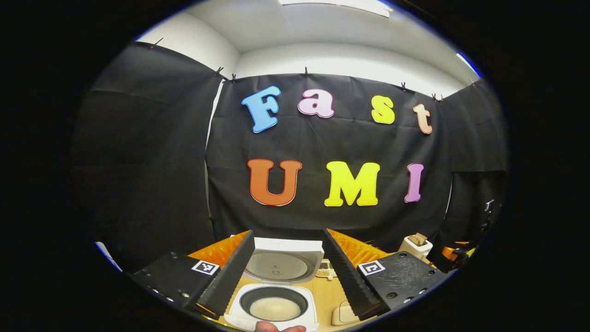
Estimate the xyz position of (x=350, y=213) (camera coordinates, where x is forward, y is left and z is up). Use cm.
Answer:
(77.5, -32.6, -29.8)

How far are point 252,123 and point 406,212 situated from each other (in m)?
1.161

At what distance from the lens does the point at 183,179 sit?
2.101 feet

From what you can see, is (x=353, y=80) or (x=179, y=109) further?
(x=353, y=80)

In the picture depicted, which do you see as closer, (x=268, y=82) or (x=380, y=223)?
(x=380, y=223)

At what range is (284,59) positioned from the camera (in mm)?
887

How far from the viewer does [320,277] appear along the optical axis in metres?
0.479

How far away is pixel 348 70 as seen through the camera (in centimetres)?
84.0

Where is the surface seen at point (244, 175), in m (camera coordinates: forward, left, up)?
(0.841, 0.294, -0.053)

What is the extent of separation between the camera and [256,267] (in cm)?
28.6

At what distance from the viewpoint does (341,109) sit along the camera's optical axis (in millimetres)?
803

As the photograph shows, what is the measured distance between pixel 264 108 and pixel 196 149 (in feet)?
1.658

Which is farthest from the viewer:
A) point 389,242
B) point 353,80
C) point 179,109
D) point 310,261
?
point 353,80

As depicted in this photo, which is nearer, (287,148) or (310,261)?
(310,261)

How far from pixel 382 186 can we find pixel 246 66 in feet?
4.764

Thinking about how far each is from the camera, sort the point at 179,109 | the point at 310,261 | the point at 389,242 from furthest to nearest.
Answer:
the point at 389,242 > the point at 179,109 > the point at 310,261

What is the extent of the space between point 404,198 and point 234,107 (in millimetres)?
1285

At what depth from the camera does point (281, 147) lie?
840 millimetres

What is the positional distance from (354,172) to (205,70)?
123.2cm

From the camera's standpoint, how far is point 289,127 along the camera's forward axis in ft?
2.737

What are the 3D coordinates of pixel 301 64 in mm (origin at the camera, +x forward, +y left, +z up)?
(867, -56, 902)

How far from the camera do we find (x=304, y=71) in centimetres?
84.7

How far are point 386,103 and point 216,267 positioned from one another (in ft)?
3.676
